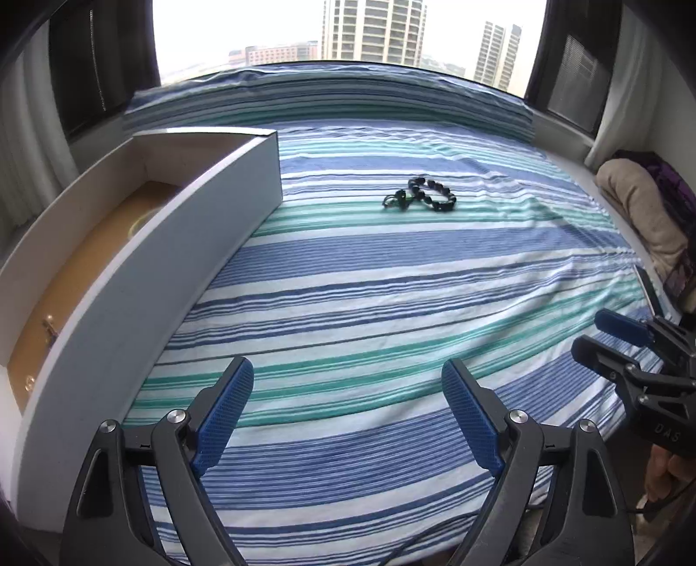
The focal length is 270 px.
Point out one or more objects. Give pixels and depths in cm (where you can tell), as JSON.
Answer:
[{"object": "black bead bracelet", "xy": [421, 195]}, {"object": "beige folded blanket", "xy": [644, 209]}, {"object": "white box", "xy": [131, 261], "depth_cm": 14.5}]

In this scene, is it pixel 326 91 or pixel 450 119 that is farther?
pixel 450 119

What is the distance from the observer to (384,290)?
26.1 cm

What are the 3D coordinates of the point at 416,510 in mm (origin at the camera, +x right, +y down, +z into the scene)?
(52, 163, 143)

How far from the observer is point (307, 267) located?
0.892 feet

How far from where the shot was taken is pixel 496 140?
586 millimetres

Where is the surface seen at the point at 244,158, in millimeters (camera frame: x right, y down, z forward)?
(-99, -126, 227)

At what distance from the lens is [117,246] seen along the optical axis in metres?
0.274

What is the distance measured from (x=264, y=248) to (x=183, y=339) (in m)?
0.130

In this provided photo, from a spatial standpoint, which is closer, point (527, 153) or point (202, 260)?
point (202, 260)

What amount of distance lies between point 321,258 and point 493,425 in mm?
236

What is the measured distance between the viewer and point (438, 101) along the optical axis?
1.820ft

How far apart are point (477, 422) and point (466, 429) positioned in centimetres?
1.1

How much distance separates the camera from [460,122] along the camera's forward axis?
1.957ft

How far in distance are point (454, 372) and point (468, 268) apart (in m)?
0.215

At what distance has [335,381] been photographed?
0.671 feet

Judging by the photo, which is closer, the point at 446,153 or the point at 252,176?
the point at 252,176

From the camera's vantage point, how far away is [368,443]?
0.176 metres
